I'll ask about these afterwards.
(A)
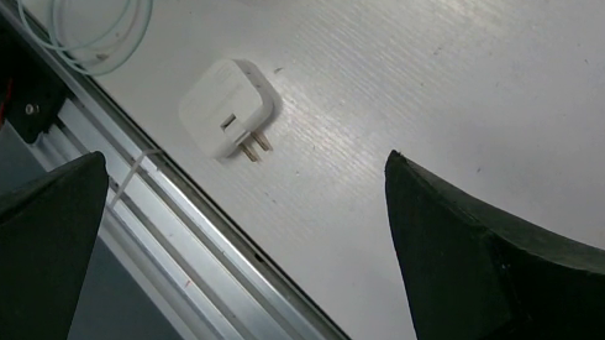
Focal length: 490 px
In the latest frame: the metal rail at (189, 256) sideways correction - left by 5.0 cm
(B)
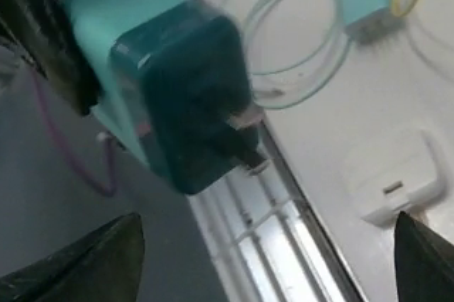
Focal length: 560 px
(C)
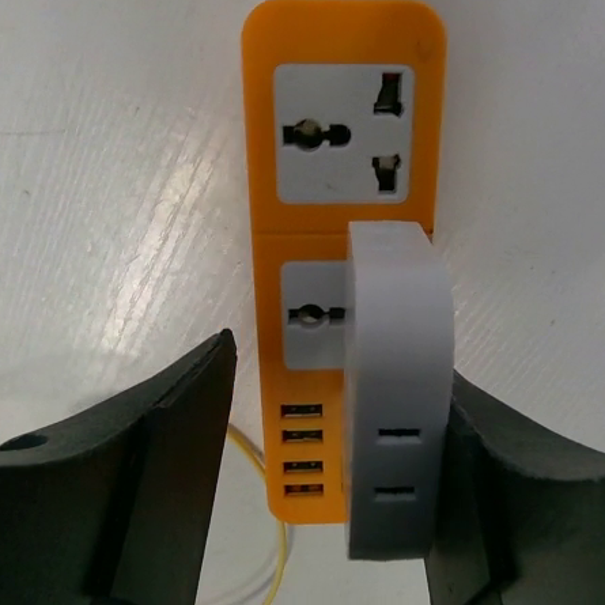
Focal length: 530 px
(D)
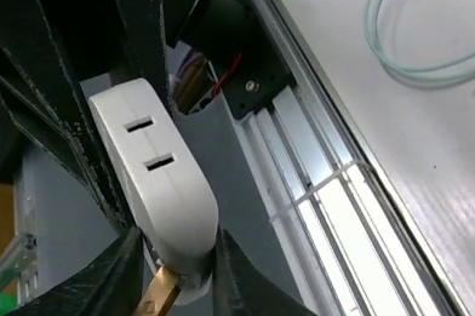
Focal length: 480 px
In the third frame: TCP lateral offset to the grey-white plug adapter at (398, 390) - right by 1.7 cm
